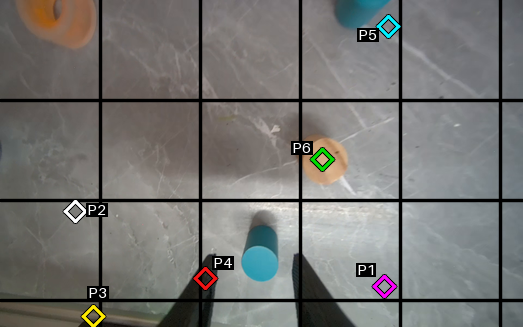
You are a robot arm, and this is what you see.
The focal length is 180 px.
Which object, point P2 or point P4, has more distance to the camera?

Point P2.

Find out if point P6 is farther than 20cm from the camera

No.

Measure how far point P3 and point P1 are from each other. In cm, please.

32.7cm.

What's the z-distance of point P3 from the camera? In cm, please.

22.1cm.

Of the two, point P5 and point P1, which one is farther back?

Point P1.

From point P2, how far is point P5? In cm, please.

32.8cm.

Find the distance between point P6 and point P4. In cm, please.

9.5cm.

